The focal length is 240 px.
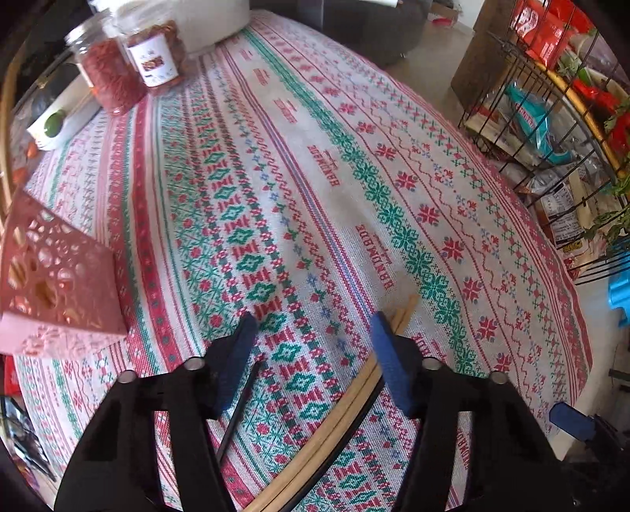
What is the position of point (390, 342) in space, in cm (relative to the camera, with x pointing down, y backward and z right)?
(3.5, -9.2, 3.1)

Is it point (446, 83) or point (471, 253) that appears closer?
point (471, 253)

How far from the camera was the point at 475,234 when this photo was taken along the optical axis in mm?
138

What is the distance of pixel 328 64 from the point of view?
202 mm

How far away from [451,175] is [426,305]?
10.0 cm

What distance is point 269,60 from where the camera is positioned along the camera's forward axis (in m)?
0.20

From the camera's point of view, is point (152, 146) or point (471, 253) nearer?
point (471, 253)

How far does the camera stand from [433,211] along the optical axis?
145mm

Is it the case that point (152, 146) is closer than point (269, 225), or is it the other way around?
point (269, 225)

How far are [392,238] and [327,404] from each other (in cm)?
10.1

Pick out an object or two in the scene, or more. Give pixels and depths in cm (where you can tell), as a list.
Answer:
- pink perforated utensil holder (59,271)
- tabletop (354,166): 15.5 cm

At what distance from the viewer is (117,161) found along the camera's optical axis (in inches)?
6.33

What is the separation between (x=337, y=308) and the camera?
126mm

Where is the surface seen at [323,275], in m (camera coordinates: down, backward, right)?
(0.010, -0.132, 0.005)

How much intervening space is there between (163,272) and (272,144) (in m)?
0.12

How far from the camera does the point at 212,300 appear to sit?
0.13 metres

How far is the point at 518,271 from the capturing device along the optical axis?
0.421 ft

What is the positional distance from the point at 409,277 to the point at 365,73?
214mm
